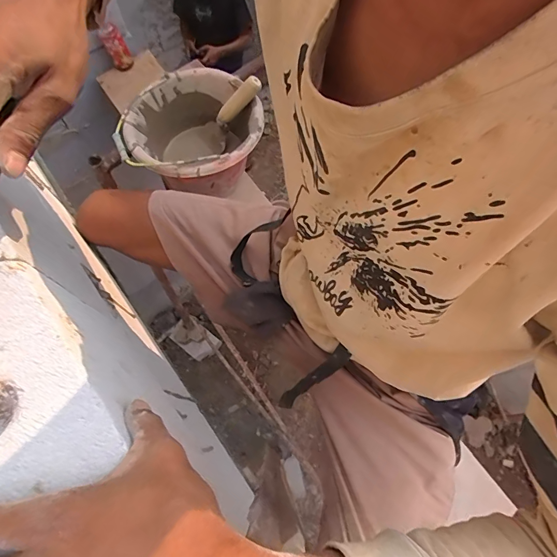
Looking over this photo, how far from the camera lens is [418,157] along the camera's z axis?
0.677 feet

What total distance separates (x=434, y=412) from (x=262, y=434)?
216.9 centimetres

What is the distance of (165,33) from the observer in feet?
7.84

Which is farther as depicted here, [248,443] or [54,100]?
[248,443]

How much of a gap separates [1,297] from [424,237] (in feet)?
0.90

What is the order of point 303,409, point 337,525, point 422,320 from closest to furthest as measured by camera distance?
point 422,320 < point 337,525 < point 303,409

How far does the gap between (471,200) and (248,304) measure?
1.283 ft

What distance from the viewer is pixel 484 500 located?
0.74m

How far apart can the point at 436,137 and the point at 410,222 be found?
0.05 m

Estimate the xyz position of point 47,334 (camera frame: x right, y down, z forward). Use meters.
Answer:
(-0.149, 0.036, 0.250)

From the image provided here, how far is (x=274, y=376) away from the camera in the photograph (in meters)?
2.53

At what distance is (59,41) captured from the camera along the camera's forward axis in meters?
0.25

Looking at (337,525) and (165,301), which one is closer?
(337,525)

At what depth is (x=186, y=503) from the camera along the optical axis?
0.19 metres

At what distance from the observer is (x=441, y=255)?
8.70 inches

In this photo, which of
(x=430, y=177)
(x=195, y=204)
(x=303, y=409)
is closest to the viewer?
(x=430, y=177)

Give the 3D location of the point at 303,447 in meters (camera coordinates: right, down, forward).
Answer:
(0.144, 0.991, 2.276)

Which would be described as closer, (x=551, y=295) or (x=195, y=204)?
(x=551, y=295)

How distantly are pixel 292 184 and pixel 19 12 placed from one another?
0.25 metres

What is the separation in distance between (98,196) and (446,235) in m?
0.61

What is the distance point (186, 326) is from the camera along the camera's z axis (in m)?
2.47

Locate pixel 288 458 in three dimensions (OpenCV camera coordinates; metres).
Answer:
(0.056, 1.057, 2.273)

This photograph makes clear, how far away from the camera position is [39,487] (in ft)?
0.71
